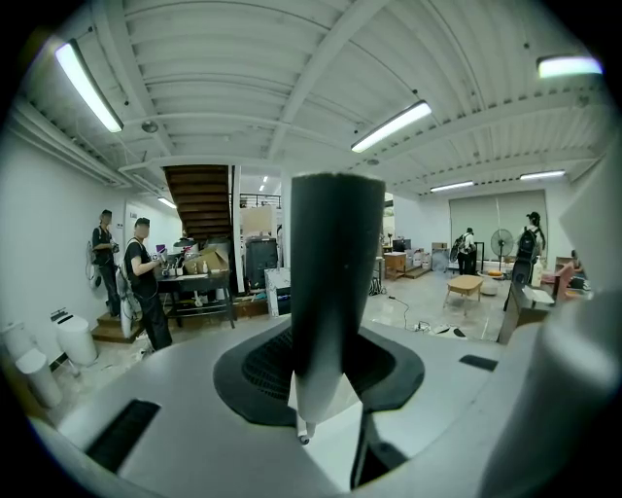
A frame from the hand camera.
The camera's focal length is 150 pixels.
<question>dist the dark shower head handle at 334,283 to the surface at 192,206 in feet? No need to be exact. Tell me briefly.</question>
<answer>roughly 13 feet</answer>
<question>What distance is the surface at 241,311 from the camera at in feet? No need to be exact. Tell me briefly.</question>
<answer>About 7 feet.</answer>
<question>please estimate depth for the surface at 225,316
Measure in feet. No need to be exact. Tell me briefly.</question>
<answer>It's roughly 7 feet from the lens.</answer>
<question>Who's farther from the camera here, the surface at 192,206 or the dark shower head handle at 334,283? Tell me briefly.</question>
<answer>Farther: the surface at 192,206</answer>
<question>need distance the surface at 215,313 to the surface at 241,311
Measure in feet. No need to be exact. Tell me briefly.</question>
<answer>It comes to 2 feet.</answer>
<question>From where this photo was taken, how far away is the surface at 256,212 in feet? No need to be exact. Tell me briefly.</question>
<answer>Close to 13 feet.</answer>
